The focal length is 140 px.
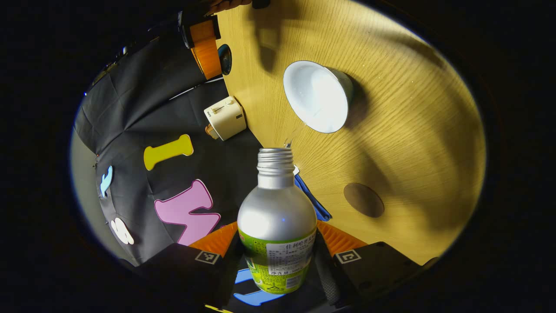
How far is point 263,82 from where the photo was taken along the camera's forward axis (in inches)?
11.81

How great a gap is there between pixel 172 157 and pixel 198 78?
515mm

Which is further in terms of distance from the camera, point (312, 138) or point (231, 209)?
point (231, 209)

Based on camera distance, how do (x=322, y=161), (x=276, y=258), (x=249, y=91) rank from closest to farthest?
(x=276, y=258) → (x=322, y=161) → (x=249, y=91)

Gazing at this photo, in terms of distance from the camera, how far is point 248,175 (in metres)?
0.614

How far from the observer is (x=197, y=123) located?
2.353 ft

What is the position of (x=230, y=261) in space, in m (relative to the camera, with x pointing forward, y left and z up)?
(0.067, 0.033, -0.080)

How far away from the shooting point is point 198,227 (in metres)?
0.433

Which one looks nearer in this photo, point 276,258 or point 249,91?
point 276,258

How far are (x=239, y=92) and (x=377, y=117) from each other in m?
0.559

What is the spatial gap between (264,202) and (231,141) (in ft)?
2.197

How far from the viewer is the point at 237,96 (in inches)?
22.87

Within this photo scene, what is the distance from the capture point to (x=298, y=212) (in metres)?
0.083

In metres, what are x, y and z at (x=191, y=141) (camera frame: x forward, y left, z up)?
(0.647, 0.466, 0.113)

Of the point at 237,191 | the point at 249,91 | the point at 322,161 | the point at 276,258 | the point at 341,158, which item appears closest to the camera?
the point at 276,258

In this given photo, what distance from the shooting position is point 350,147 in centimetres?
19.5

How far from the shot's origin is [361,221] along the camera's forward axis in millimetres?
286

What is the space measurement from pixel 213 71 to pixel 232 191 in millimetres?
517

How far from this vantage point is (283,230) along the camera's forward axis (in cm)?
7.5

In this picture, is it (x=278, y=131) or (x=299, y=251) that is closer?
(x=299, y=251)

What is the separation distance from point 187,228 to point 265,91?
2.068ft

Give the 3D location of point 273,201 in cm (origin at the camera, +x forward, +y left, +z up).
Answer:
(8.4, 0.3, -3.0)

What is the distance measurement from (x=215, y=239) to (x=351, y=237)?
0.112 m
